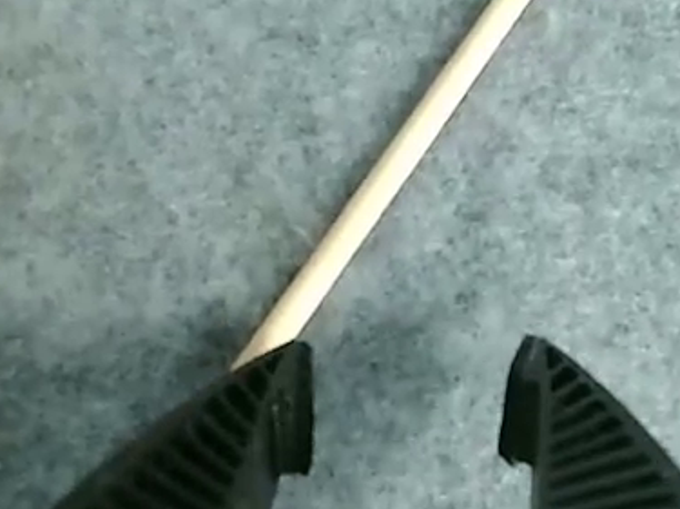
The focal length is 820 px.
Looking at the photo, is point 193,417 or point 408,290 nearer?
point 193,417

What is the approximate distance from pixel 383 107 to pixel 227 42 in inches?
1.17

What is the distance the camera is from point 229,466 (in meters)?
0.099

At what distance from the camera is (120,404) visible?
132 millimetres

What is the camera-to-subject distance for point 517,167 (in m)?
0.144

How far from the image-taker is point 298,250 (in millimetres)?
138

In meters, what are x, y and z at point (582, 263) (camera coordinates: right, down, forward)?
(0.043, 0.002, 0.142)

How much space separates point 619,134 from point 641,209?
0.047 ft

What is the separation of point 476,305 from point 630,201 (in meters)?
0.035

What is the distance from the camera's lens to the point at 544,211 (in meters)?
0.143

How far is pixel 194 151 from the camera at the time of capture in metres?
0.139

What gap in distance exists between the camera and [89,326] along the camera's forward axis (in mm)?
133

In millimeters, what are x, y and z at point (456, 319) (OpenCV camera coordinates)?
(20, 11, 139)

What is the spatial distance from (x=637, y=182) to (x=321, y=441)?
0.072 m

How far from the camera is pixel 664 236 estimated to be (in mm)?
145

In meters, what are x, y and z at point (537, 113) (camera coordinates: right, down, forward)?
(0.036, -0.026, 0.146)

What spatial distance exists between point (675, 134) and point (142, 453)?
10.8 cm

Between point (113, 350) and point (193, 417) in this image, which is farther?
point (113, 350)

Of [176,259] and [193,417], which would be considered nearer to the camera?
[193,417]

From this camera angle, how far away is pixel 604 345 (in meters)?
0.140

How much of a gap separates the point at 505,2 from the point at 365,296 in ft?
0.193
